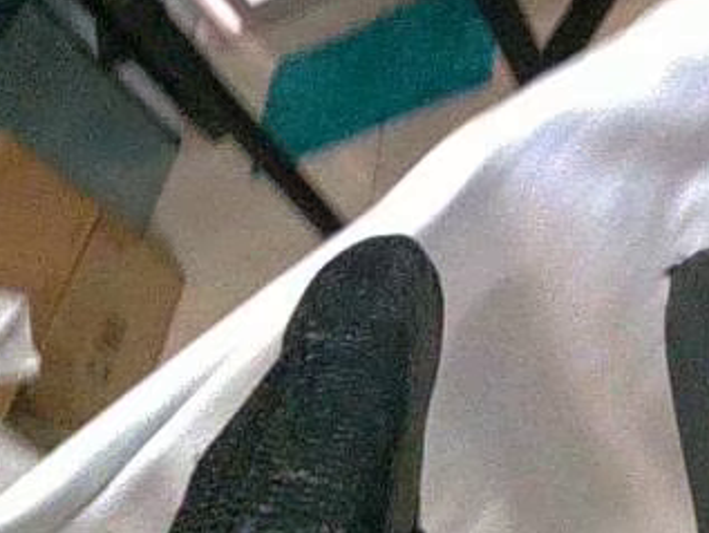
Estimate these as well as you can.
### I need to know: is the spot at (497, 23) over 40 in from the camera? Reply YES or NO.
NO.

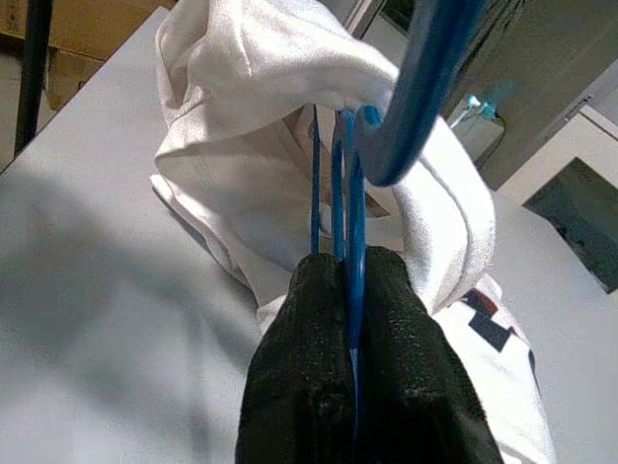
### I need to know: is the spot at (86, 342) over 11 in from the camera? Reply YES or NO.
NO.

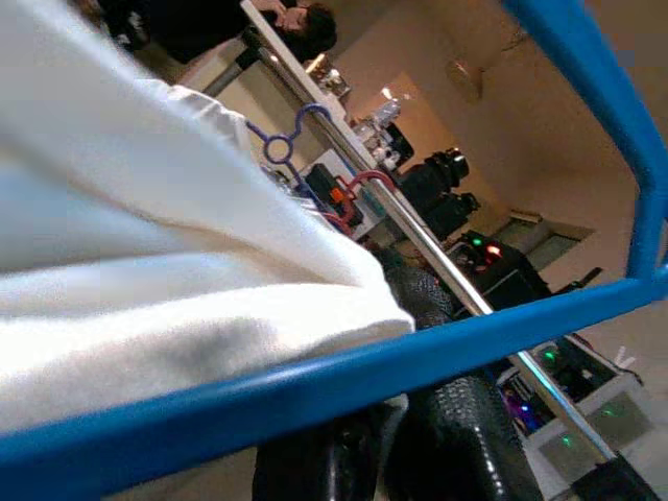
### I need to know: is the blue bar at (314, 397) over 1 in from the camera? Reply YES or NO.
YES.

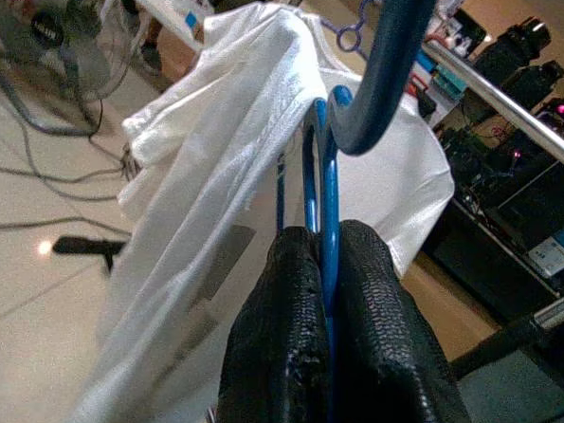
### I need to know: is the spot at (400, 237) over 50 in from the camera? Reply YES or NO.
NO.

